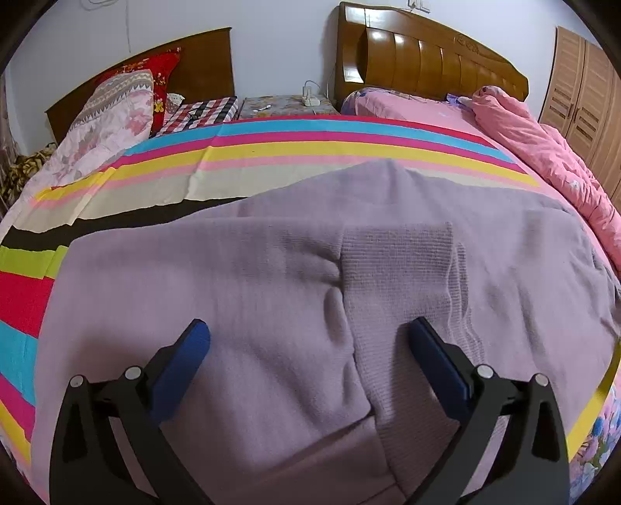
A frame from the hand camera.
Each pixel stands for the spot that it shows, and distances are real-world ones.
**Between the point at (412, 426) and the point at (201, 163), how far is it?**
30 centimetres.

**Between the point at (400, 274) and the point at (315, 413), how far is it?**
7 centimetres.

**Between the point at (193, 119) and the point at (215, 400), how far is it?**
118 centimetres.

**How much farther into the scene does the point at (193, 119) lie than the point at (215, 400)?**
81 centimetres.

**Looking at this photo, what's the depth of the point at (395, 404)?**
8 centimetres.

